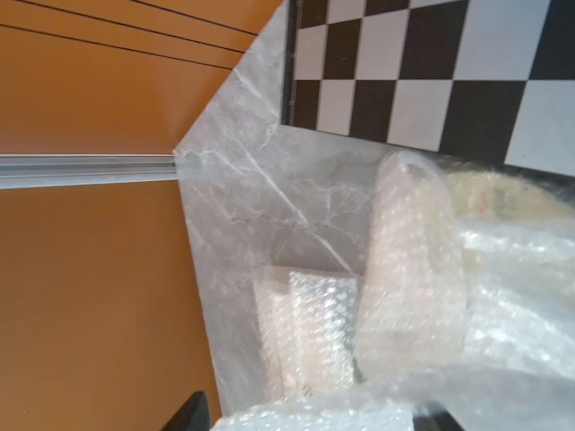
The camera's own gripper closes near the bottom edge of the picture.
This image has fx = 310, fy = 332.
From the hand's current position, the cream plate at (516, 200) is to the right.
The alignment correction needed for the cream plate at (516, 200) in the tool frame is 10.4 centimetres to the right and 3.0 centimetres up.
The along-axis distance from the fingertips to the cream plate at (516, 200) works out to 8.9 centimetres.
